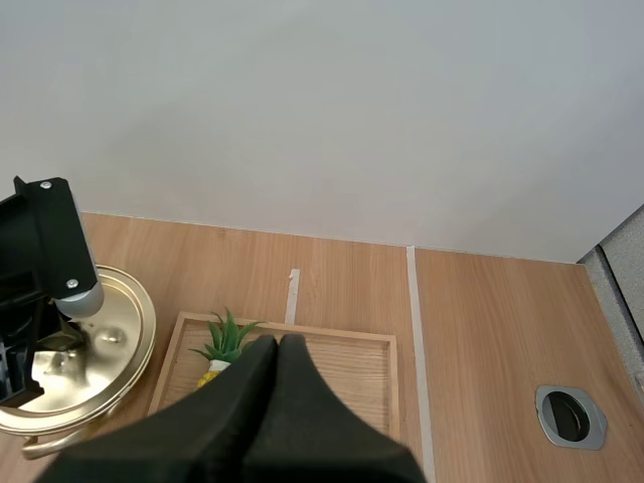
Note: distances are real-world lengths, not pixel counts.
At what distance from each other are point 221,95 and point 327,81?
0.108 meters

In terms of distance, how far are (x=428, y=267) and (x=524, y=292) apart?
0.139 m

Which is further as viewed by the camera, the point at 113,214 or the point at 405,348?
the point at 113,214

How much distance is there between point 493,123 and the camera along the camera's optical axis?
1.308 ft

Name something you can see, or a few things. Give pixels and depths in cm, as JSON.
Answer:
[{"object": "tray", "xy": [353, 353], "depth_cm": 46.4}]

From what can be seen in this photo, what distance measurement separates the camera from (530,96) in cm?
37.1

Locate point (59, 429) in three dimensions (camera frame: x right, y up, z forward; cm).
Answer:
(-22.7, -15.8, 33.1)

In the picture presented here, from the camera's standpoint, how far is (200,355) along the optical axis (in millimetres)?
447

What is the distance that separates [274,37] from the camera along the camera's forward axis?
0.340 meters

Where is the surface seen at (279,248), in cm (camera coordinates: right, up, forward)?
(-6.4, -0.4, 55.3)

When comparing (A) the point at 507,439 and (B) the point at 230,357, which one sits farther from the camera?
(A) the point at 507,439

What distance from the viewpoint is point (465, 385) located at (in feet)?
1.518

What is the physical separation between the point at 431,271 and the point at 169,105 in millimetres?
391

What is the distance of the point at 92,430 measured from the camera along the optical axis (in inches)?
15.19

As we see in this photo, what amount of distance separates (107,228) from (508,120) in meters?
0.527

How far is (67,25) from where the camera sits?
0.340 meters

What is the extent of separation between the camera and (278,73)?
0.368 meters

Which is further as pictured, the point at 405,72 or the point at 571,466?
the point at 571,466
